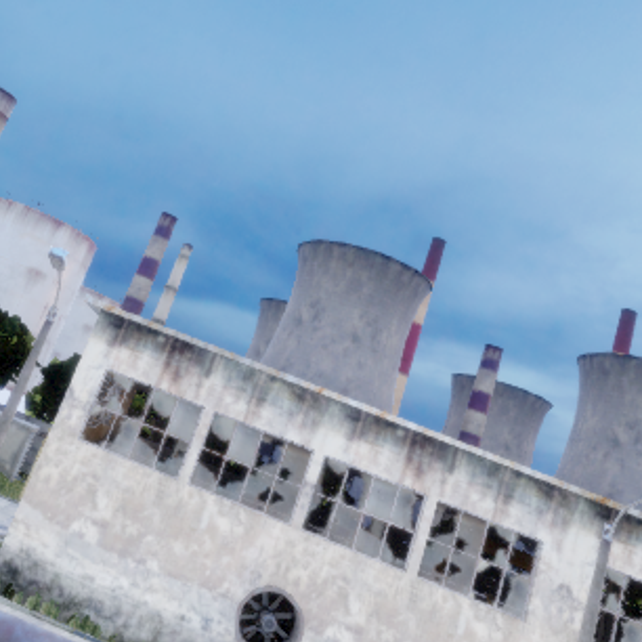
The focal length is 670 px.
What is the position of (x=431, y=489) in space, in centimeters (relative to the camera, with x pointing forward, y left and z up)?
(2510, -343, -567)

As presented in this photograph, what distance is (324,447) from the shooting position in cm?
2449

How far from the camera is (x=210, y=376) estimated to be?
78.6ft

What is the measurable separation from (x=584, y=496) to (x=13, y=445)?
3098cm

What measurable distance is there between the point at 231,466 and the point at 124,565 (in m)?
23.6

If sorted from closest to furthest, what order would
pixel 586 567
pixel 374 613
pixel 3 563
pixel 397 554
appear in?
1. pixel 3 563
2. pixel 374 613
3. pixel 586 567
4. pixel 397 554

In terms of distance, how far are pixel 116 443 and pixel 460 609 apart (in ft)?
75.3

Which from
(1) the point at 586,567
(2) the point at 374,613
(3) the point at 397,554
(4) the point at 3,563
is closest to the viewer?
(4) the point at 3,563

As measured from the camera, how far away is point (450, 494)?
82.8 ft

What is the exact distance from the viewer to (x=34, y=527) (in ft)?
72.3

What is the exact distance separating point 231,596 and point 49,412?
88.1ft

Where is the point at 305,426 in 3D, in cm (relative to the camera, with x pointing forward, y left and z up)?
(2445, 80, -364)

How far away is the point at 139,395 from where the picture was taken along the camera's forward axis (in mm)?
48286

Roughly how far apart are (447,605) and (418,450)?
4941 mm

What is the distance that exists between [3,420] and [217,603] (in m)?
9.69

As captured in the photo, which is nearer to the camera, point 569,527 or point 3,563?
point 3,563

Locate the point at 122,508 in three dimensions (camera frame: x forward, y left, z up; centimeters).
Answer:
(2273, 687, -635)

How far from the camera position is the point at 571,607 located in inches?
1006

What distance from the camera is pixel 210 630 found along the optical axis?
22891 millimetres

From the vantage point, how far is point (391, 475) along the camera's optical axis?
2487 cm

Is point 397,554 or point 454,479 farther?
point 397,554

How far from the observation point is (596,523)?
2618 centimetres
